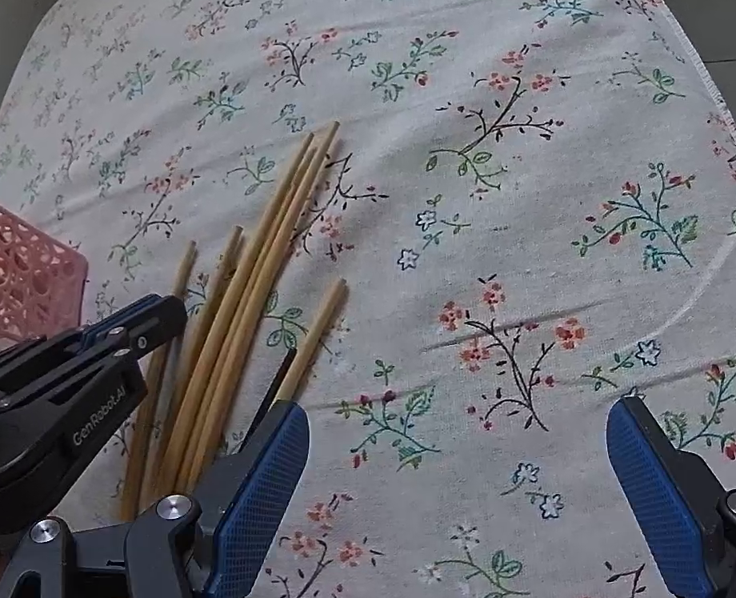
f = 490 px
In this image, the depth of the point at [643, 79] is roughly 17.9 cm.
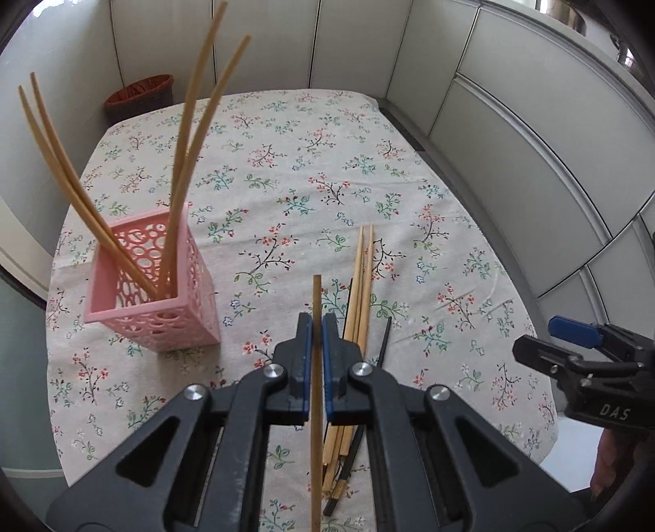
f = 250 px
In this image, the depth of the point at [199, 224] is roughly 25.8 cm.
